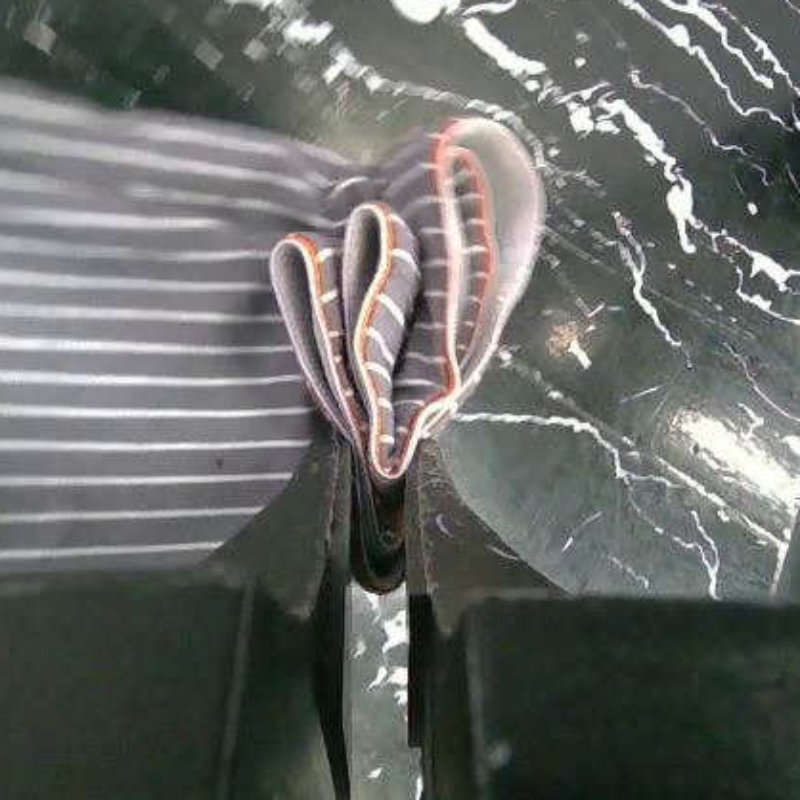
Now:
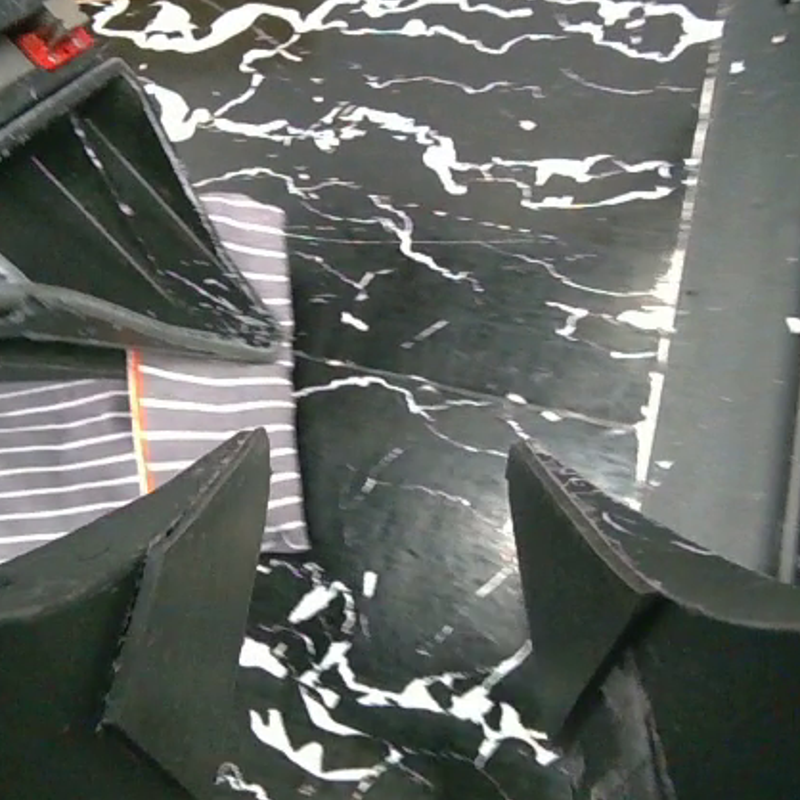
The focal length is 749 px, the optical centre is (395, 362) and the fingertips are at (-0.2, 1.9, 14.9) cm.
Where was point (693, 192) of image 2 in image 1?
out of view
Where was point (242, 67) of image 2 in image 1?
out of view
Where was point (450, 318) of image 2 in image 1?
[663, 386]
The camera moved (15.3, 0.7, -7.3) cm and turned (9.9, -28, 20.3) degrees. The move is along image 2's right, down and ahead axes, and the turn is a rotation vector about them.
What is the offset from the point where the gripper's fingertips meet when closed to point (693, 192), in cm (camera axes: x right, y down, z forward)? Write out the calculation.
In image 1: out of view, so can't triangulate
Depth by eye ≈ 22.5 cm
Right of the camera = (x − centre x) × depth ÷ focal length = (693 − 395) × 22.5 ÷ 749 = 9.0 cm
Down from the camera = (y − centre y) × depth ÷ focal length = (192 − 362) × 22.5 ÷ 749 = -5.1 cm
Offset = (right, down, depth) − fingertips = (9.0, -5.1, 22.5) − (-0.2, 1.9, 14.9) = (9.2, -7.0, 7.6) cm
Between the fingers? no
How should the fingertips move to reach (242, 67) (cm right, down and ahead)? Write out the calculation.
In image 1: out of view, so can't triangulate
Depth by eye ≈ 27.3 cm
Right of the camera = (x − centre x) × depth ÷ focal length = (242 − 395) × 27.3 ÷ 749 = -5.6 cm
Down from the camera = (y − centre y) × depth ÷ focal length = (67 − 362) × 27.3 ÷ 749 = -10.8 cm
Offset = (right, down, depth) − fingertips = (-5.6, -10.8, 27.3) − (-0.2, 1.9, 14.9) = (-5.4, -12.7, 12.4) cm
Between the fingers? no
